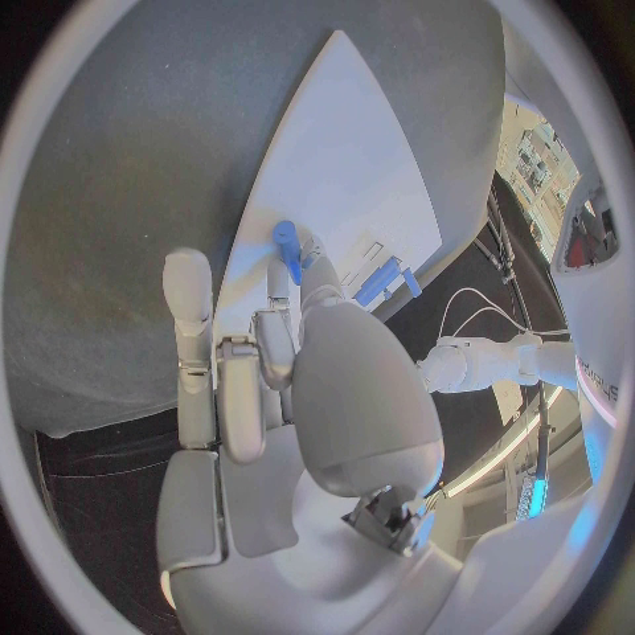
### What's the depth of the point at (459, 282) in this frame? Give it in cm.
Looks like 57.4cm.

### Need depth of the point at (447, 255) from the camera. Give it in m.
Roughly 0.435m from the viewpoint.

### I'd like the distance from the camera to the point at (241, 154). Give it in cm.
Somewhere near 6.3cm.

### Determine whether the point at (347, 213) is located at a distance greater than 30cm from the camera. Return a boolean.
False

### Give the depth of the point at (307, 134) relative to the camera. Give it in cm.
Estimated at 6.5cm.

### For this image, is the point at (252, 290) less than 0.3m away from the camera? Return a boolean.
True

